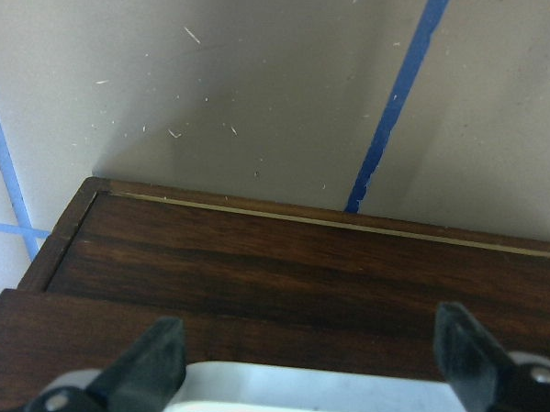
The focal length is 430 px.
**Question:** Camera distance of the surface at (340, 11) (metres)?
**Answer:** 0.211 metres.

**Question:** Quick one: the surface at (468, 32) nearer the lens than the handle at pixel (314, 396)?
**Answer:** No.

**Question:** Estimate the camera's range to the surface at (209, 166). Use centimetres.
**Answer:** 28.3 centimetres.

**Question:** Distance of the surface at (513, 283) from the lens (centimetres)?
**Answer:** 28.0 centimetres.

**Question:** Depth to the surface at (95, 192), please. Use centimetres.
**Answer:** 28.2 centimetres.

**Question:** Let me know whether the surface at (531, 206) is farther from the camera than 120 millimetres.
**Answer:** Yes.

